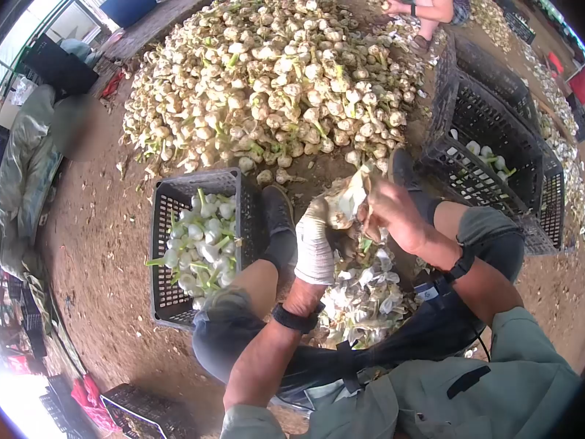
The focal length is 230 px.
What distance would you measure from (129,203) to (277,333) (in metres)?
1.00

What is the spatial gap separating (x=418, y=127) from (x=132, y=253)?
134.0 centimetres

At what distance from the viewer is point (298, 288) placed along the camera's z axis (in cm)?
29.8

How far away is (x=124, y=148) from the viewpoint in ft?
3.22

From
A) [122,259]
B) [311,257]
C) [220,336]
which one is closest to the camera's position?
[311,257]

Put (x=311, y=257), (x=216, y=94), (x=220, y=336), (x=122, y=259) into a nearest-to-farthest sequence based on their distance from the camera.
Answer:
(x=311, y=257) → (x=220, y=336) → (x=216, y=94) → (x=122, y=259)

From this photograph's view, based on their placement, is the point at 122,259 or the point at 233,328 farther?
the point at 122,259

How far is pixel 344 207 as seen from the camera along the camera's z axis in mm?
289

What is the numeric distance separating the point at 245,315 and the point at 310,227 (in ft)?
0.70

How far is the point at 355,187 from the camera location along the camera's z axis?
27.6 cm

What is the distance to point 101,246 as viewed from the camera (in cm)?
87.3

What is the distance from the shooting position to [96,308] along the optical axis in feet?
2.66

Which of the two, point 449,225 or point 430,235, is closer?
point 430,235

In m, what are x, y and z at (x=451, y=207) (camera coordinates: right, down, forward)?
(0.387, -0.025, 0.445)

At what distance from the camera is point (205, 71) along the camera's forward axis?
68.0cm

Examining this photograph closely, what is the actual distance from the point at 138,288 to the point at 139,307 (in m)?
0.09

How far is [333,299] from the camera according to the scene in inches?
25.93

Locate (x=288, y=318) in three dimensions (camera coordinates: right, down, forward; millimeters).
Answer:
(-4, 138, 291)

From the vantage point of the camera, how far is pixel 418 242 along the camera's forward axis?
25.8 centimetres

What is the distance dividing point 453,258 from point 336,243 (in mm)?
183

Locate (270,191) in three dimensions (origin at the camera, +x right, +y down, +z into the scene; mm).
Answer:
(-71, -94, 738)

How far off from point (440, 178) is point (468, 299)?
58.2 centimetres

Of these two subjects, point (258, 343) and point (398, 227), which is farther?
point (258, 343)
